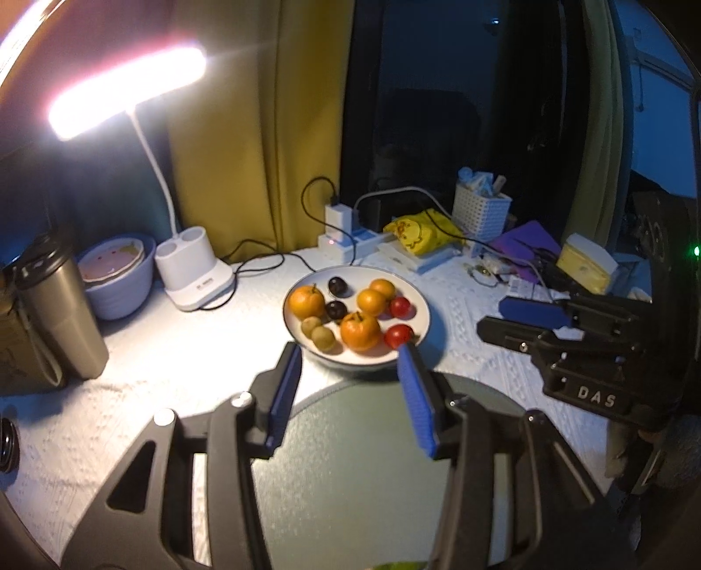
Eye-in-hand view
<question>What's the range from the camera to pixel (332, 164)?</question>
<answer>39.6 centimetres, roughly.</answer>
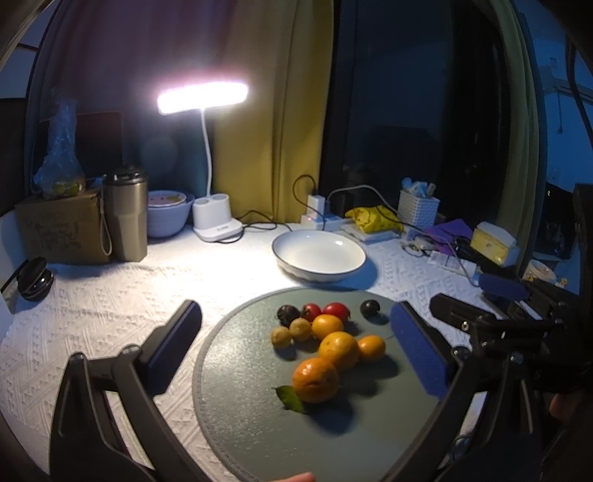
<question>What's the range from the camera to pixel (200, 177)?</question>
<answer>47.2 centimetres, roughly.</answer>
